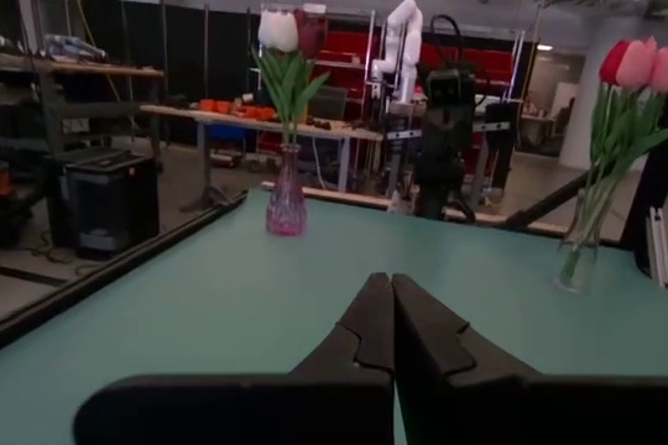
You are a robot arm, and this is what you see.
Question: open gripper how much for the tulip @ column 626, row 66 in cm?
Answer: Approximately 4.9 cm

